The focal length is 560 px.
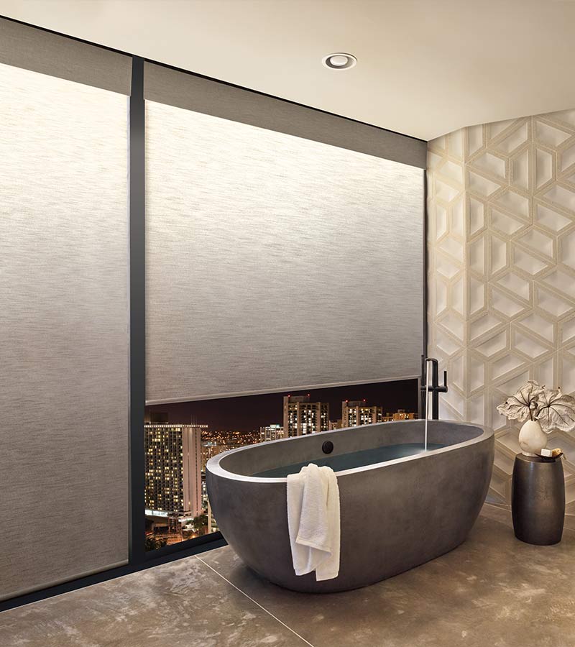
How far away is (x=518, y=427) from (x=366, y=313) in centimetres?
127

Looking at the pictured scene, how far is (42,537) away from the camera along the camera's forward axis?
102 inches

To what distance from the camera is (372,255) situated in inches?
155

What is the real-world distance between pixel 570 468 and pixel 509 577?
112 centimetres

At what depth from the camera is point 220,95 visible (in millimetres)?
3148

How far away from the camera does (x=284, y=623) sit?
2.35 m

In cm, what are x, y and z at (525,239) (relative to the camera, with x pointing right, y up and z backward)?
(159, 56, -371)

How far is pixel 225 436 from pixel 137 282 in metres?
1.14

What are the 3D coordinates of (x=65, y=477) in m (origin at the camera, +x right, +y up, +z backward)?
(-1.06, -0.74, -2.65)

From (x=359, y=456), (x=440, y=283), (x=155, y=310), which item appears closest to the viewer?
(x=155, y=310)

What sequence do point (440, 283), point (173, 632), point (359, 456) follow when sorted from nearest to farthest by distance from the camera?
1. point (173, 632)
2. point (359, 456)
3. point (440, 283)

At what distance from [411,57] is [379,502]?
7.15 feet

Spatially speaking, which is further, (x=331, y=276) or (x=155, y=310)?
(x=331, y=276)

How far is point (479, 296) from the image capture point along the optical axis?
3.91 metres

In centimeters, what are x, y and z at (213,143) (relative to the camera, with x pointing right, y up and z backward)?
(-42, 103, -317)

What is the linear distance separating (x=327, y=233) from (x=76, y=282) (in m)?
1.68

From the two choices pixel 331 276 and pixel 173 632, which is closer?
pixel 173 632

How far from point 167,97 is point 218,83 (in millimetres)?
347

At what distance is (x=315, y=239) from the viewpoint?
3629 mm

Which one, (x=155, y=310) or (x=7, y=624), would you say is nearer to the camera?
(x=7, y=624)

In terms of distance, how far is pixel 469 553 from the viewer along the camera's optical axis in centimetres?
302

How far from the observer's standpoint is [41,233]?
8.48 feet

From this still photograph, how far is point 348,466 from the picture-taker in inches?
132
